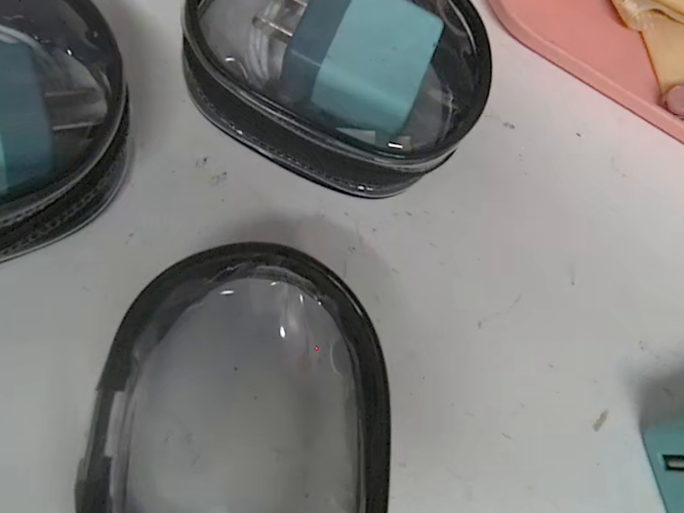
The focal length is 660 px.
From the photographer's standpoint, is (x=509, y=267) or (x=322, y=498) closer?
(x=322, y=498)

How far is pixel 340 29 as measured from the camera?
209mm

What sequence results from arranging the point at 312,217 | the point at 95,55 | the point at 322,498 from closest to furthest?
1. the point at 95,55
2. the point at 322,498
3. the point at 312,217

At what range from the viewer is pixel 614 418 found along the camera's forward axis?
236mm

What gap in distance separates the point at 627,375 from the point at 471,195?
81mm

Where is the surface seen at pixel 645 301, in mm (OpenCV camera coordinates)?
(113, 15, 251)

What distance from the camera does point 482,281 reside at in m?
0.236

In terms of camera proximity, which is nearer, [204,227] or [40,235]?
[40,235]

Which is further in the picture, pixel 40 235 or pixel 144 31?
pixel 144 31

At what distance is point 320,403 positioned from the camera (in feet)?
0.696

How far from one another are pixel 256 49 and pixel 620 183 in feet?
0.494

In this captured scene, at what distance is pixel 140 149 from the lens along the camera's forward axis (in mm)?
216

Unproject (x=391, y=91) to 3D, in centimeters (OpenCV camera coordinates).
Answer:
(1.6, -5.0, 20.8)

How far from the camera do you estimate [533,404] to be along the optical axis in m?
0.230

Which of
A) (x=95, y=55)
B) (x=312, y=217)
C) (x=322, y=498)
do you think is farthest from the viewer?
(x=312, y=217)

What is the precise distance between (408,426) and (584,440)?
0.063 meters

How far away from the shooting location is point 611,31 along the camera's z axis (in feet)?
0.897

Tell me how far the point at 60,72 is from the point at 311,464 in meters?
0.132

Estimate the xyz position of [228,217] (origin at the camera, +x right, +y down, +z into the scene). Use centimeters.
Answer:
(-3.8, -1.3, 21.9)

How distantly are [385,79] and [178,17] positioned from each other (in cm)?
8.2

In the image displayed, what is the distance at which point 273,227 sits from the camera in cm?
22.2

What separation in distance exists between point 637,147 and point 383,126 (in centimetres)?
12.1

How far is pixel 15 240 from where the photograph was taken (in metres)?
0.184
